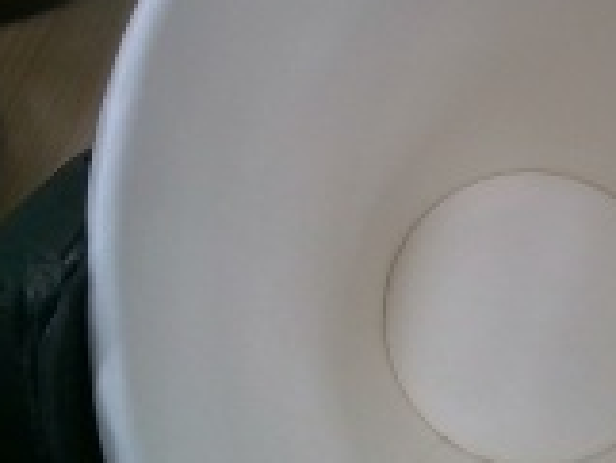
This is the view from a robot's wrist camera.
Q: What's the range from the camera to point <181, 5>?
A: 3.0 inches
Q: Give the depth of point <36, 281> relative to the camera.
A: 2.8 inches
Q: Say which is more distant from the camera: point <116, 281> or point <564, 327>.
A: point <564, 327>
Q: Could you estimate how far point <480, 212> is from the camera?
A: 5.8 inches
Q: Would point <457, 323> be more than 9.9 inches from the camera in this shot?
A: no
Q: distance from camera to point <506, 353>?
A: 5.5 inches
Q: Please estimate how far point <506, 353> lies from point <116, 281>.
A: 3.3 inches
